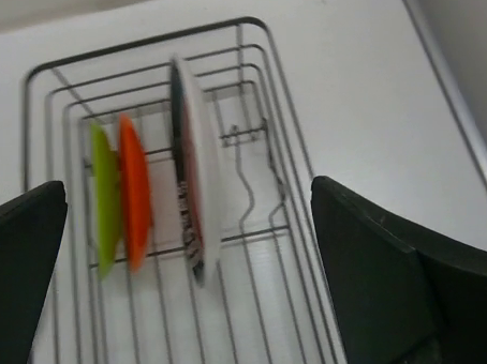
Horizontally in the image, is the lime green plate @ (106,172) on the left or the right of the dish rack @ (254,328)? left
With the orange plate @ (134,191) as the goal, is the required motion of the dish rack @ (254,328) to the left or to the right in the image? left
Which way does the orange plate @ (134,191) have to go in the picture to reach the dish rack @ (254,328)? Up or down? down
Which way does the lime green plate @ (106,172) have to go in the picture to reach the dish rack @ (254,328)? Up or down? down
